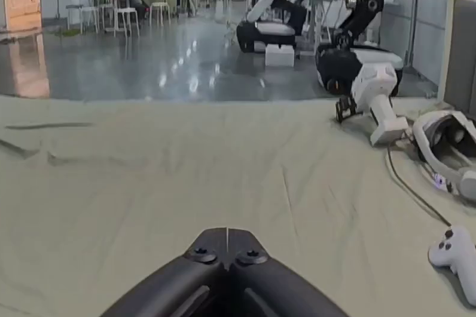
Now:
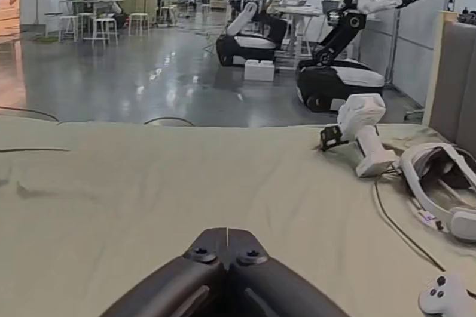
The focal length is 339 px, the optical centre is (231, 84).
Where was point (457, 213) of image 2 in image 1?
[466, 174]
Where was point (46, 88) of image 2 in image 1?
[69, 78]
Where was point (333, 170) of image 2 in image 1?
[348, 138]
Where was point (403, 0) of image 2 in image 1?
out of view
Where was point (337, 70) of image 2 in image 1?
[356, 53]
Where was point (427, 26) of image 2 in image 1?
[444, 7]
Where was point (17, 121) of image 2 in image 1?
[45, 102]
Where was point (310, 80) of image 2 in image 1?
[329, 63]
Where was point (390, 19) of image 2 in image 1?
[408, 2]
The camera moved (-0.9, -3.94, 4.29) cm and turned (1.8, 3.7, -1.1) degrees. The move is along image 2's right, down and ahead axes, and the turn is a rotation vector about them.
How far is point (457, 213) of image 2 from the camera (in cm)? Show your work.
In image 1: (466, 174)
Lens distortion: too large to triangulate
Estimated depth ≈ 47.6 cm
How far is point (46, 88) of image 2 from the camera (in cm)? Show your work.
In image 1: (69, 78)
Lens distortion: too large to triangulate
Estimated depth ≈ 292.3 cm
